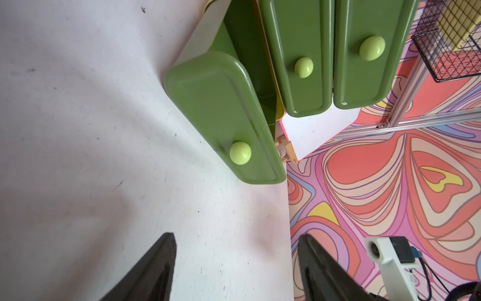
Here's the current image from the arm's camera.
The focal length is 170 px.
**How far apart sideways are the gripper tips and the drawer @ (364, 18), and in what direction in inches?**
Right: 5.2 inches

**how far is the hand from the round light-green knob @ (373, 46) at the finger tips
(in inches)**
9.2 inches

**How far does the hand need to go straight ahead to be even with the drawer @ (364, 18) in inches?**
6.1 inches

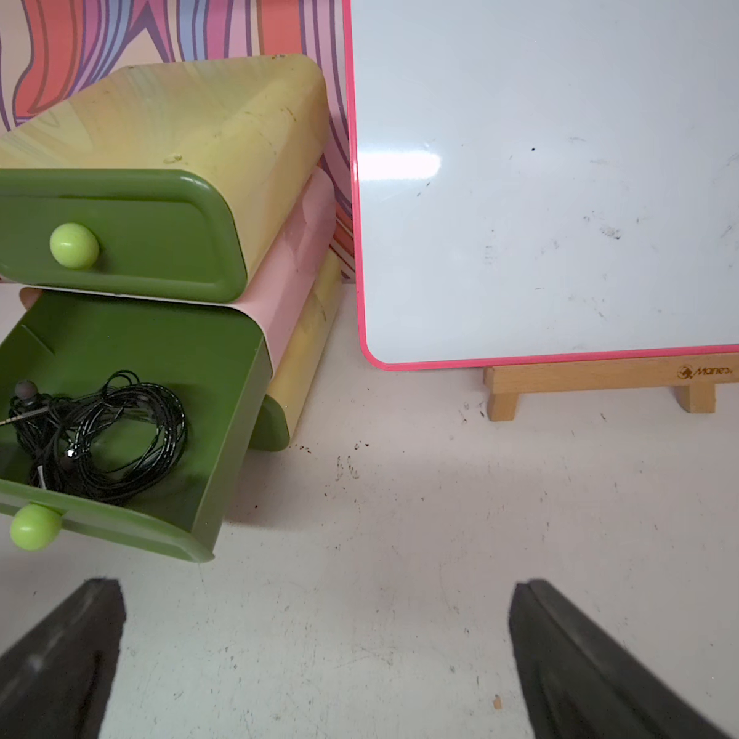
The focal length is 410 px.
**How far apart sideways are the gripper tips and the whiteboard @ (608, 160), and in what direction in inches?**
Right: 7.8 inches

**How far does the hand need to go straight ahead to be even with the whiteboard @ (608, 160) in inches?**
10.2 inches

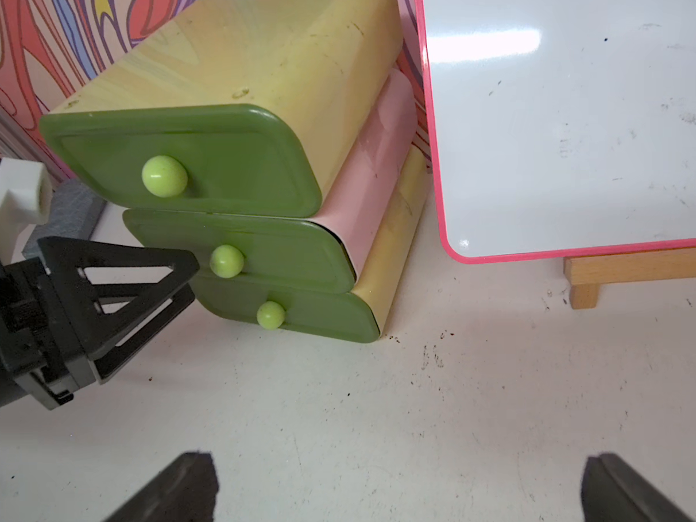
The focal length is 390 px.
**How far apart sideways are the gripper tips and the whiteboard @ (693, 78), and in what direction in inches?**
Right: 7.9 inches

**How far does the hand need to go straight ahead to be even with the whiteboard @ (693, 78) in inches?**
9.2 inches

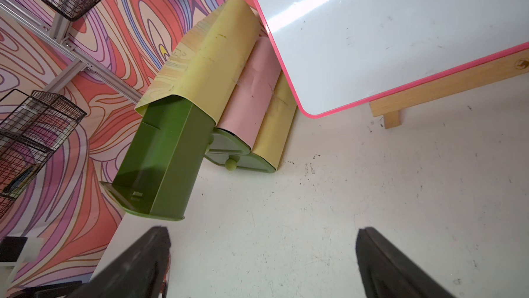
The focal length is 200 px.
**How far apart sideways are the gripper tips and the wooden stand @ (484, 74), and in what direction in inches?**
Right: 9.3 inches

**How far does the hand need to go straight ahead to be even with the wooden stand @ (484, 74) in inches?**
6.0 inches

